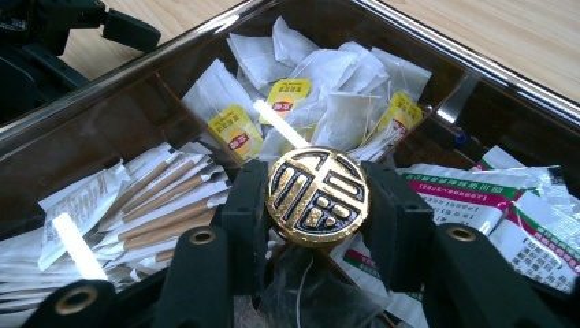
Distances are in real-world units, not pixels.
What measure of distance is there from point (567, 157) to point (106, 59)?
0.339 metres

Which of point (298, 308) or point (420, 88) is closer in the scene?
point (298, 308)

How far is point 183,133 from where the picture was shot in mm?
194

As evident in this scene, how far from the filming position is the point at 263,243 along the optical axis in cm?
7.8

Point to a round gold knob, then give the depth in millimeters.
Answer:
[318,196], 87 millimeters

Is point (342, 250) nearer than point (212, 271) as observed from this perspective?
No

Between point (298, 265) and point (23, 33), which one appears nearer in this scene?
point (298, 265)

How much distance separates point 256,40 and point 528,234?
0.587 feet

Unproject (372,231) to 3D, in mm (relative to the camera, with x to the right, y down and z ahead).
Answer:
(24, 19, 85)

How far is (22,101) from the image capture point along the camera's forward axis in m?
0.175

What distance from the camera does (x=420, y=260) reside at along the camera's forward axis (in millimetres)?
72

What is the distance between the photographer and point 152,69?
17.0 centimetres

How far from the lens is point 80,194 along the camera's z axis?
0.161 meters

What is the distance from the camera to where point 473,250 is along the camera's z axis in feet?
0.200

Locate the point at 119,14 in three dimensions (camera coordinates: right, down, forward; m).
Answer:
(-0.135, -0.119, 0.235)

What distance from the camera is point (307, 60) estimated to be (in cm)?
18.9

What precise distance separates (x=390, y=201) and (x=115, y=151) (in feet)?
0.578

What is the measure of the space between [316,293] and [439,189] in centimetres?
8.5
